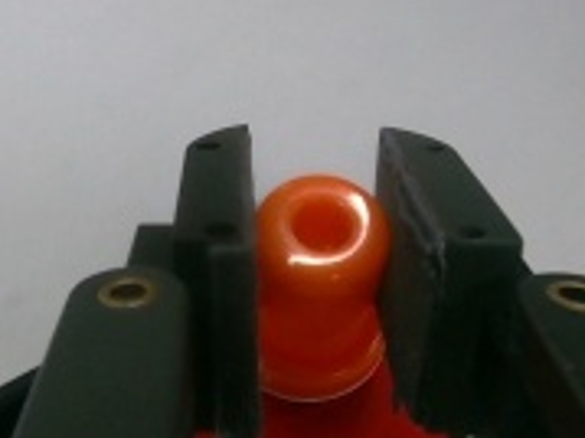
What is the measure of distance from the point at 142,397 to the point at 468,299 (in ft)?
0.126

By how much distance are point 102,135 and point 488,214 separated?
0.361 ft

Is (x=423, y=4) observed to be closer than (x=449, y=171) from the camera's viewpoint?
No

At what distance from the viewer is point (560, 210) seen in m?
0.172

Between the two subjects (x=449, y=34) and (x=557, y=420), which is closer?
(x=557, y=420)

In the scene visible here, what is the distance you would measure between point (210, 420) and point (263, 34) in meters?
0.143

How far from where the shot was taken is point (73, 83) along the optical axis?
7.01 inches

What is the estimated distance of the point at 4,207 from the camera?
0.494ft

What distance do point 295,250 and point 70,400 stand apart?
43 millimetres

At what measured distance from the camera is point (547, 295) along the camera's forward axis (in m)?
0.073

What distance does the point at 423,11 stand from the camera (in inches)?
8.56

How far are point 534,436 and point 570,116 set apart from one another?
142mm

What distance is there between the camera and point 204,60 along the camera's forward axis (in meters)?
0.190

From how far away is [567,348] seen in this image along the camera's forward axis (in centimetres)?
6.5

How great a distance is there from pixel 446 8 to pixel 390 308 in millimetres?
152

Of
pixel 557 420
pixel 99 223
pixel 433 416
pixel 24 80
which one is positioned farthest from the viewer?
pixel 24 80

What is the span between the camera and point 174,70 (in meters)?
0.186

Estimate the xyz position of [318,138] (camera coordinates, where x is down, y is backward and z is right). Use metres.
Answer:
(-0.020, -0.177, 0.006)

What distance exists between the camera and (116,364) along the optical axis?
61 mm

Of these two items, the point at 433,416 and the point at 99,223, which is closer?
the point at 433,416

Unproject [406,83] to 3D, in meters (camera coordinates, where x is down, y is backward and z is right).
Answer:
(-0.036, -0.195, 0.031)

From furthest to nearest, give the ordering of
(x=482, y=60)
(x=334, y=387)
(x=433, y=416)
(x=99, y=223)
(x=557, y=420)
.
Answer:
1. (x=482, y=60)
2. (x=99, y=223)
3. (x=334, y=387)
4. (x=433, y=416)
5. (x=557, y=420)

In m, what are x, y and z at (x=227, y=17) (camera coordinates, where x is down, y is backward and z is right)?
(-0.057, -0.203, -0.019)
